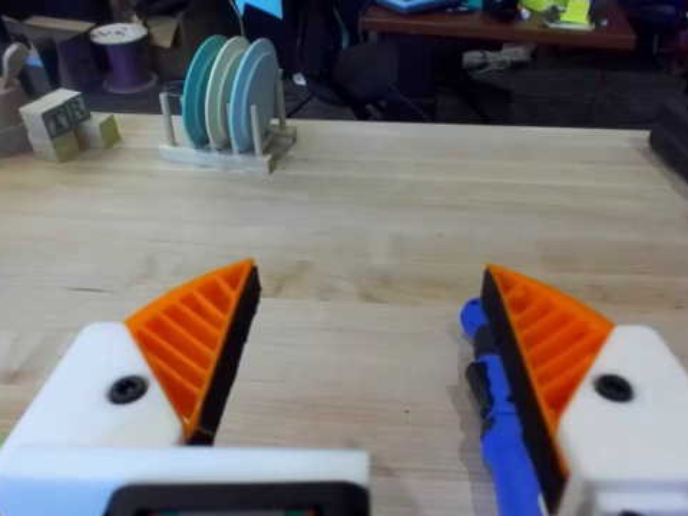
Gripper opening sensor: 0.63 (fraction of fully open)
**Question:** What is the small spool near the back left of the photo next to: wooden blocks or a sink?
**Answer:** Wooden blocks

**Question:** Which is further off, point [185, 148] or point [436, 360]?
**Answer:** point [185, 148]

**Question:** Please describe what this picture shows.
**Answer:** A robot gripper with orange and white fingers hovers over a light wooden table that has a blue object between the fingers and a rack of plates at the back.

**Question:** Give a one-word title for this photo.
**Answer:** Workbench

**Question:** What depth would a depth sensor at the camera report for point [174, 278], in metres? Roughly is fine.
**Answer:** 0.41 m

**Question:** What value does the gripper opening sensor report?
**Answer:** 0.63 of fully open

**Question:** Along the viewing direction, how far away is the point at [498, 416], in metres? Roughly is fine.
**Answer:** 0.28 m

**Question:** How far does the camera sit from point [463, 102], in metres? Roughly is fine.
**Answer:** 2.39 m

